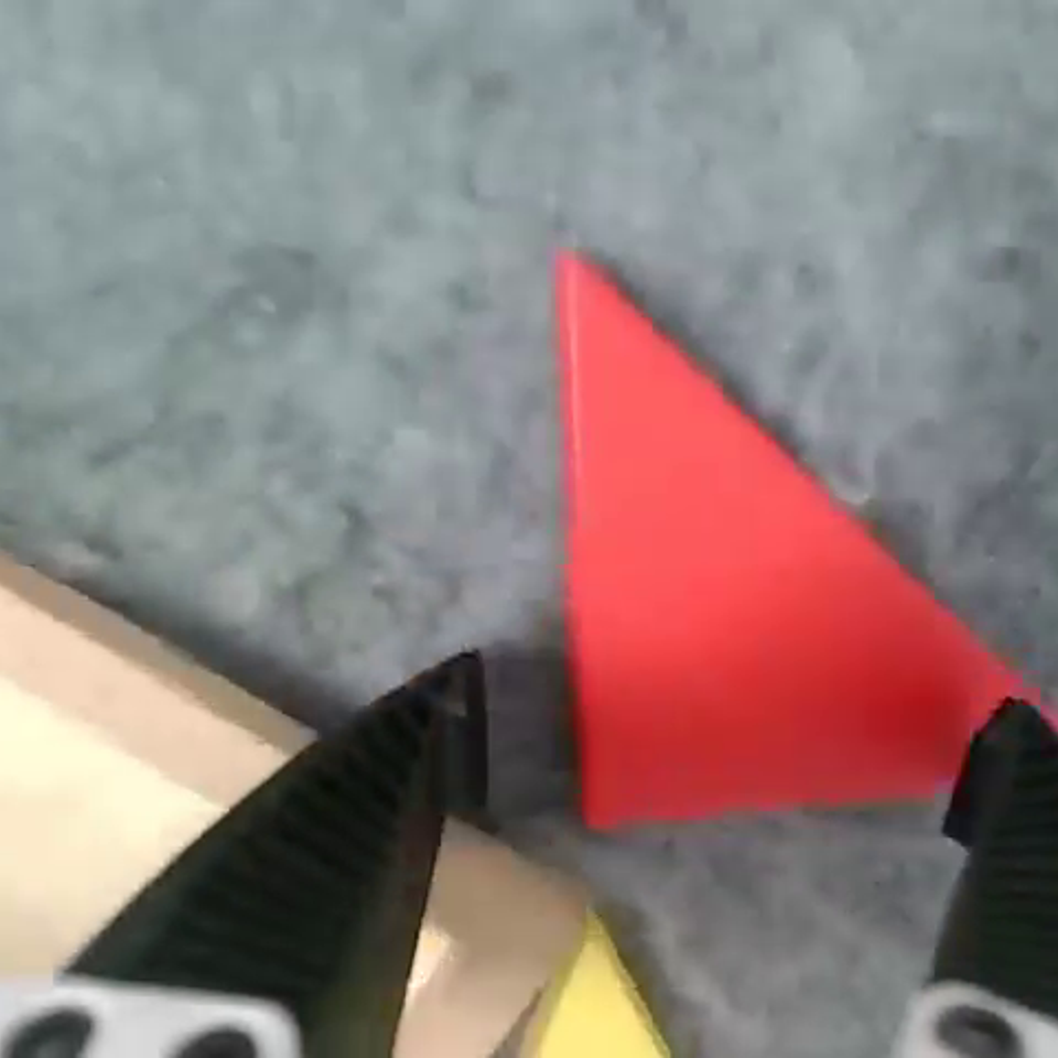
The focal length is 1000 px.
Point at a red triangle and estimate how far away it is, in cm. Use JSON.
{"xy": [763, 662], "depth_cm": 12.4}
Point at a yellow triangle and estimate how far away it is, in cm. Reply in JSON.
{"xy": [594, 1012], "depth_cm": 13.5}
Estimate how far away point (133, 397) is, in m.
0.11
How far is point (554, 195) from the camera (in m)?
0.11
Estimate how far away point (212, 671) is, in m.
0.12
